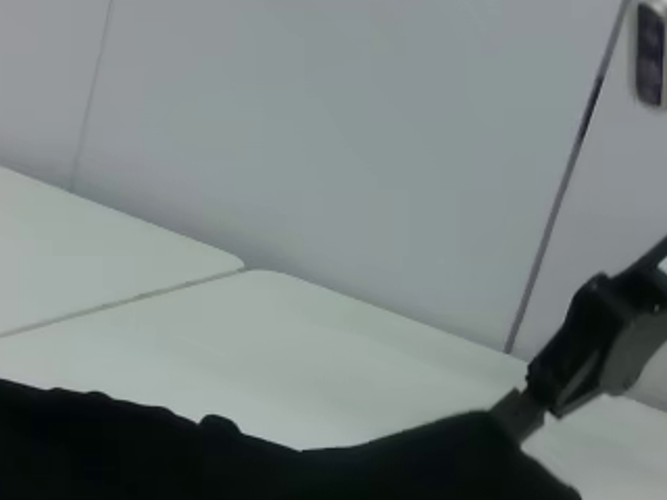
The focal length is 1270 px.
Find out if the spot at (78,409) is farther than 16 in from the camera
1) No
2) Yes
2)
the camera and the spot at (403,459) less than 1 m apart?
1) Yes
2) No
1)
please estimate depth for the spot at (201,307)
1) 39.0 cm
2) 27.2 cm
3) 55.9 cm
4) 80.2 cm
4)
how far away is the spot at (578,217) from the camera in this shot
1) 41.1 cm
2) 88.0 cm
2)
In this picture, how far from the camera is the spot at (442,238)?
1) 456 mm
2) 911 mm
2)
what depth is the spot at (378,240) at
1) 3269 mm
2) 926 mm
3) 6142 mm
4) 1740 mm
2)
